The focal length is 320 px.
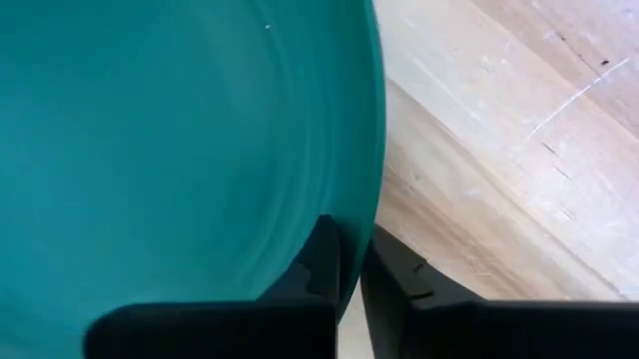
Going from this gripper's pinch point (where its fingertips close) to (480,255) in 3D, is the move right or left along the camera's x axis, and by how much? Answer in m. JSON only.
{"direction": "right", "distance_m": 0.054}

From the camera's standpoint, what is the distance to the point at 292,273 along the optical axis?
6.9cm

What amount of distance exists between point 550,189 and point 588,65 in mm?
50

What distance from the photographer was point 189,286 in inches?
5.65

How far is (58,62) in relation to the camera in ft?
0.447

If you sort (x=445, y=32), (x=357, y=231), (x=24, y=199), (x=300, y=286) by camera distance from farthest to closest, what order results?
(x=24, y=199)
(x=445, y=32)
(x=357, y=231)
(x=300, y=286)

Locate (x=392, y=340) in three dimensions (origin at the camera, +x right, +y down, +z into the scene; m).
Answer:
(0.015, 0.035, 0.070)

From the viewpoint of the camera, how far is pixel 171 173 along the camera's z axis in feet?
0.457

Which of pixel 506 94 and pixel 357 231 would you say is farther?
pixel 506 94

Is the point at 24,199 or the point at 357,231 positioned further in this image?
the point at 24,199

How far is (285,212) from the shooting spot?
13.5 cm

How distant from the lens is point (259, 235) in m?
0.138

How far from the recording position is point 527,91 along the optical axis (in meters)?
0.126

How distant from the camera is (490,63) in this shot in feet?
0.414

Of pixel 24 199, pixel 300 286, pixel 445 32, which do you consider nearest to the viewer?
pixel 300 286

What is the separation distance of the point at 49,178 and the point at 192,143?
70mm

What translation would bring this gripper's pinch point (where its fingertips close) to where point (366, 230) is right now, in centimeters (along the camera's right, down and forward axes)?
(0.2, -0.3, -1.2)

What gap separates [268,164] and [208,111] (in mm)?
33

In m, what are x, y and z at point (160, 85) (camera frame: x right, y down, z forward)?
(-0.069, -0.040, 0.134)

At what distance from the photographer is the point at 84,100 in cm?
13.8

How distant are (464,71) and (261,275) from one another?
4.63 inches

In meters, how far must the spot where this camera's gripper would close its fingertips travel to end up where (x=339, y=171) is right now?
0.026

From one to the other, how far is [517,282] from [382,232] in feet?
0.257

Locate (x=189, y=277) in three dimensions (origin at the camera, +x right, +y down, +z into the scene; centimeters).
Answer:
(-6.0, 4.4, 14.4)

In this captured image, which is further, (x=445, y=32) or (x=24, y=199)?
(x=24, y=199)

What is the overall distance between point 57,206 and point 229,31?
0.112 meters

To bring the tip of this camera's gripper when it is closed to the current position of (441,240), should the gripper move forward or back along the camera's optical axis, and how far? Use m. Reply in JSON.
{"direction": "forward", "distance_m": 0.024}
